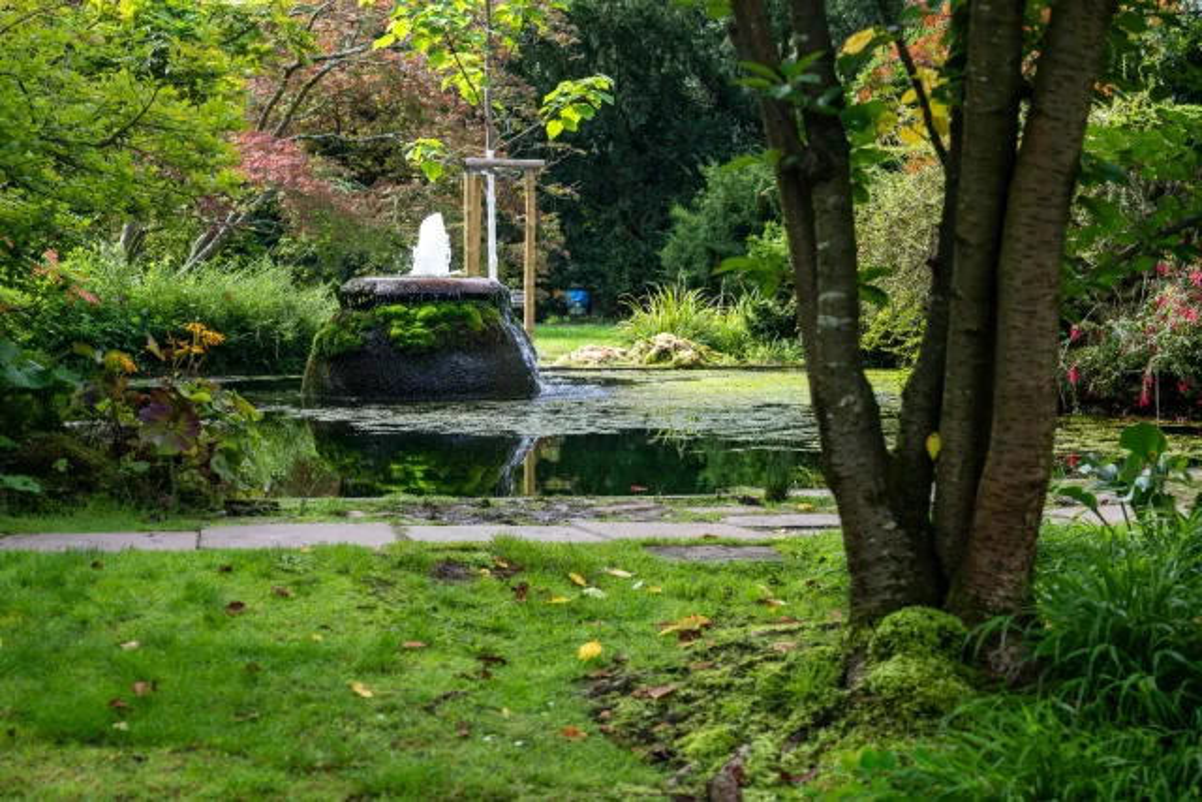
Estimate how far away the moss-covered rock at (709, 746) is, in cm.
275.8
